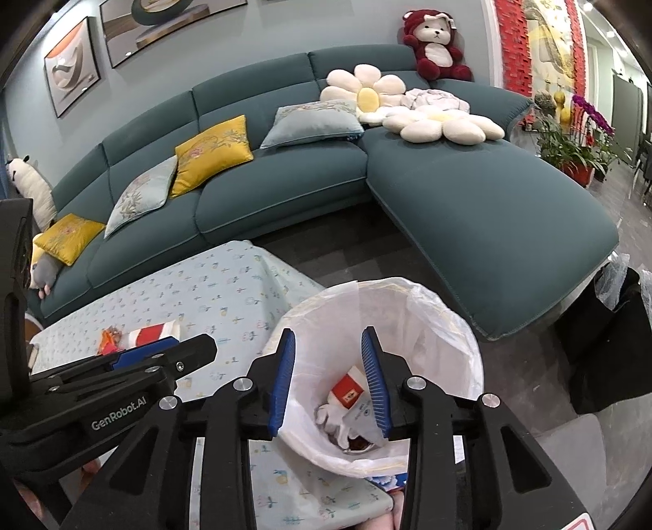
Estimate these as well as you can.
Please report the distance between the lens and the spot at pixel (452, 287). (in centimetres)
It's 50.6 cm away.
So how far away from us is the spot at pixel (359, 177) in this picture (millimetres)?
Estimated at 908 mm.
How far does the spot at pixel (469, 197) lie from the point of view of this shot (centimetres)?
It's roughly 54.4 cm from the lens.
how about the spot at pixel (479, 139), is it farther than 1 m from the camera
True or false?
false
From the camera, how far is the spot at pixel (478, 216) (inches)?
I'd say 19.6 in.
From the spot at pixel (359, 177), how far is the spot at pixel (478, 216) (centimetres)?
The distance is about 52.4 cm.
